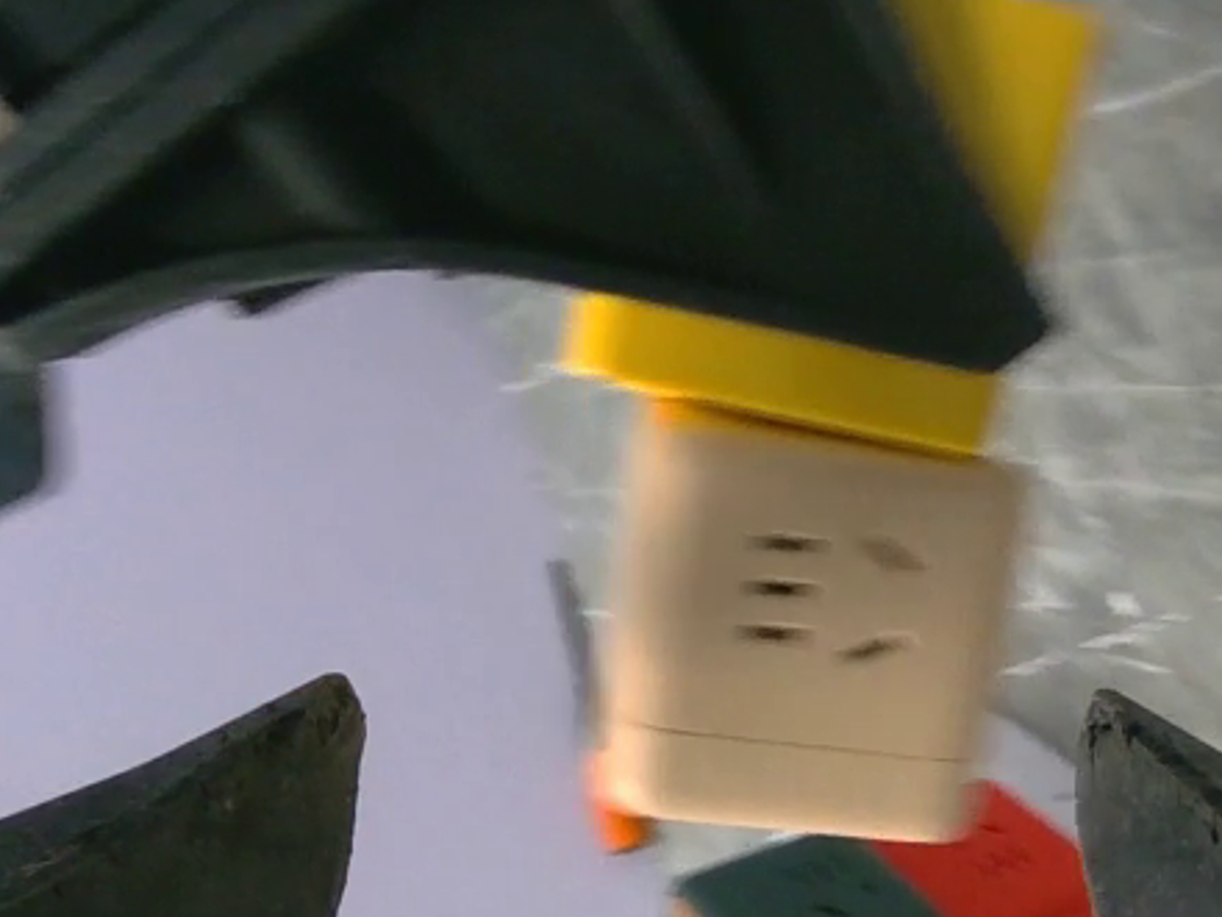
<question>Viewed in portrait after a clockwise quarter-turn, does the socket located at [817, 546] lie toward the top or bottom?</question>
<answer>bottom</answer>
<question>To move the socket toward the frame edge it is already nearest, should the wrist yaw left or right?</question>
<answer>left</answer>
